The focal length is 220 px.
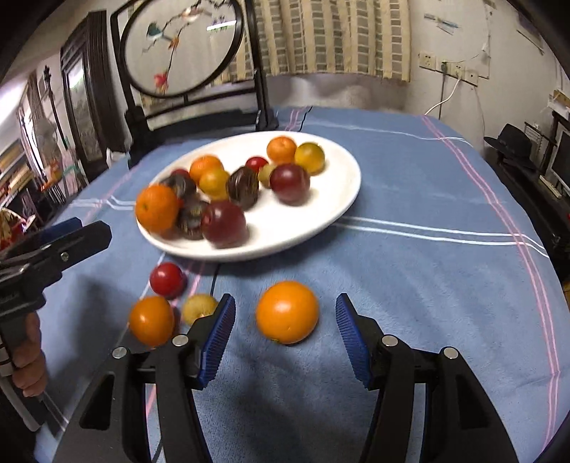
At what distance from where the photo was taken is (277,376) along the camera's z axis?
117 mm

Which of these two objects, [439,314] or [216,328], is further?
[439,314]

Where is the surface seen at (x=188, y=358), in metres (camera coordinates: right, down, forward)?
(-0.036, 0.043, 0.067)

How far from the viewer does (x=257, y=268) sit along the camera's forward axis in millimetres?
177

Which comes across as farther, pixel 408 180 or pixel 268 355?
pixel 408 180

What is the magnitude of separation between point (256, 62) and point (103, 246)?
388 mm

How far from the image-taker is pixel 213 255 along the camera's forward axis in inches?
5.72

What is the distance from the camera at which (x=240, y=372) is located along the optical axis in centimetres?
12.0

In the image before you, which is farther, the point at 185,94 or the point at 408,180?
the point at 185,94

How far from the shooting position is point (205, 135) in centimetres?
45.2

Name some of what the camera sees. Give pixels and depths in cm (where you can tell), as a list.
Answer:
- yellowish fruit (198, 307): 13.3 cm
- red tomato (166, 280): 15.4 cm
- orange fruit (151, 321): 12.2 cm
- white plate (321, 221)
- round painted screen (182, 46)

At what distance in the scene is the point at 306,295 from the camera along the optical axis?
0.123 meters

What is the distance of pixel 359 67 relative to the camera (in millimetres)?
611

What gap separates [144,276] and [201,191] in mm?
124

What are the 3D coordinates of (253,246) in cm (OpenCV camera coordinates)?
(-2.2, 0.3, 14.7)

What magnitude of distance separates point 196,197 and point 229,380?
19.9 centimetres

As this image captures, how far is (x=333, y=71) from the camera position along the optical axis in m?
0.717

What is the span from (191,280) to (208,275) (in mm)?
18
